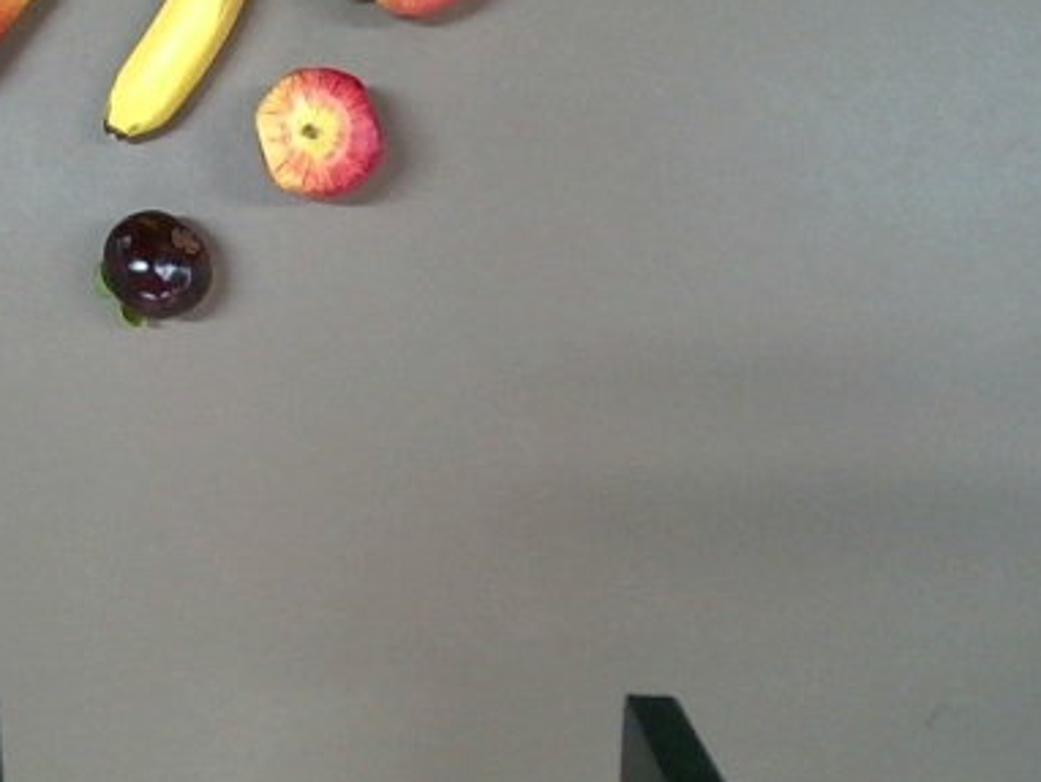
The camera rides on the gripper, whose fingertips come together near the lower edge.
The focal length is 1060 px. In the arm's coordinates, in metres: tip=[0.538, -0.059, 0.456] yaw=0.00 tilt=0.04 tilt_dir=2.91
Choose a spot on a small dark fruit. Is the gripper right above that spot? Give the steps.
Small dark fruit: at (153, 271)
Spot straight below the gripper: (392, 393)
Offset right in the picture ~ -0.126 m
Offset up in the picture ~ 0.076 m
Picture right, in the arm's axes = (cos(yaw), sin(yaw)) = (cos(0.00), sin(0.00)) = (1.000, 0.000)
Picture up, in the arm's axes = (-sin(yaw), cos(yaw)) = (0.000, 1.000)
Move = offset right * picture right + offset up * picture up = -0.126 * (1.000, 0.000) + 0.076 * (0.000, 1.000) = (-0.126, 0.076) m
New position = tip + move = (0.538, -0.059) + (-0.126, 0.076) = (0.412, 0.017) m
Distance to move = sqrt((-0.126)**2 + 0.076**2) = 0.147 m
Lined up (within 0.02 m)? 0.147 >= 0.02, so no
